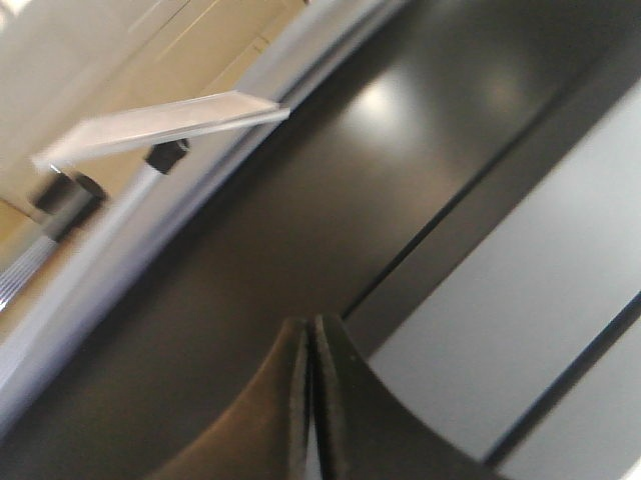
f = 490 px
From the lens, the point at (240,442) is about 7 centimetres away.
